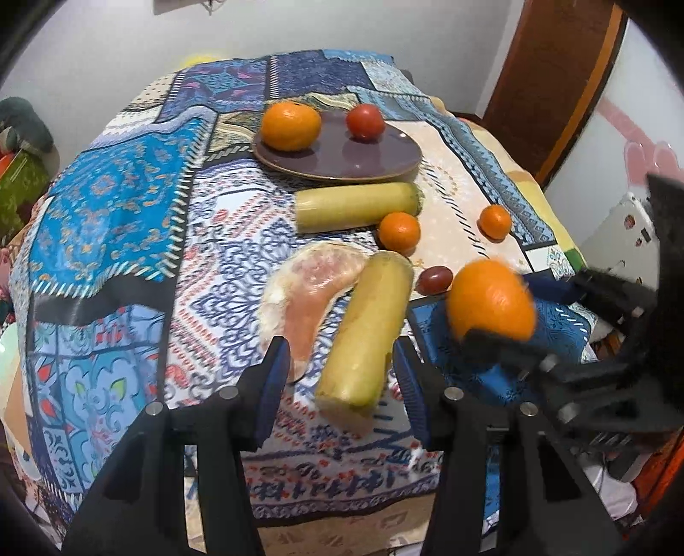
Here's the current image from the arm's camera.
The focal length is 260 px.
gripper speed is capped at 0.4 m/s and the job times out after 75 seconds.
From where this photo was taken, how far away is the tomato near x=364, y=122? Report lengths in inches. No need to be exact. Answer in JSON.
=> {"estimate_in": 11}
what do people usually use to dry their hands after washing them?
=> a towel
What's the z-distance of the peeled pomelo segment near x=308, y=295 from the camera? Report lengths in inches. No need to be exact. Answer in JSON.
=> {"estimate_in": 7}
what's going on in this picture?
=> a black gripper reaches over a table with a colorful cloth, where pieces of produce are spread around and on a plate.
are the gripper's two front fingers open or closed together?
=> they're open, with a gap between them.
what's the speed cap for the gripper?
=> the gripper speed is capped at 0.4 m/s.
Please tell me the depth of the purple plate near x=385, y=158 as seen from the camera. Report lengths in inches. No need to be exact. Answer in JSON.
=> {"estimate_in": 11}
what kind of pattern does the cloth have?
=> it has a patchwork look with floral and ornamental designs in different panels.
